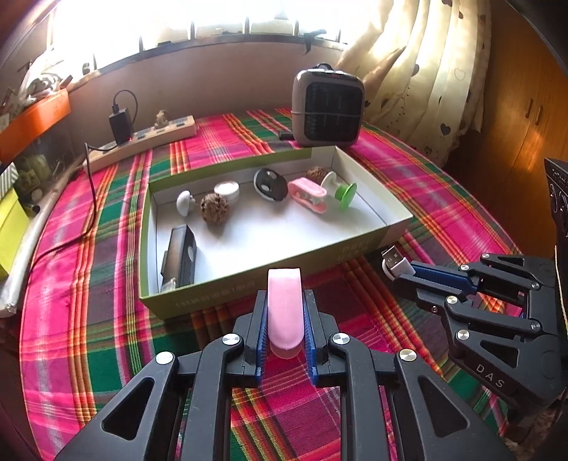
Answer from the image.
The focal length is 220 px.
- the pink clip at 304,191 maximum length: 4.5cm
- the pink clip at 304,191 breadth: 2.8cm
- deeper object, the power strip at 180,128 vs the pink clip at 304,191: The power strip
